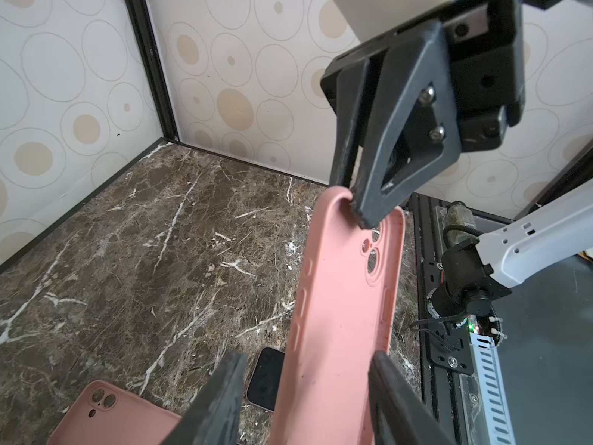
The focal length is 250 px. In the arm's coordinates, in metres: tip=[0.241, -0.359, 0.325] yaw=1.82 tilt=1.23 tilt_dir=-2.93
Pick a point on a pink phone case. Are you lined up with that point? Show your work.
Pink phone case: pixel (133, 422)
Going straight down, the gripper lands at: (300, 376)
Gap right in the picture ≈ -0.185 m
Gap up in the picture ≈ 0.021 m, ignoring height (the point only appears below the landing spot because of the viewpoint)
Picture right, in the arm's axes = (cos(yaw), sin(yaw)) = (cos(1.82), sin(1.82)) = (-0.247, 0.969)
Picture up, in the arm's axes = (-sin(yaw), cos(yaw)) = (-0.969, -0.247)
Move = gap right * picture right + gap up * picture up = -0.185 * (-0.247, 0.969) + 0.021 * (-0.969, -0.247) = (0.025, -0.184) m
Goal = tip + move = (0.241, -0.359) + (0.025, -0.184) = (0.266, -0.543) m
Length of the move = sqrt(0.025^2 + (-0.184)^2) = 0.186 m
Lined up (within 0.02 m)? 0.186 >= 0.02, so no
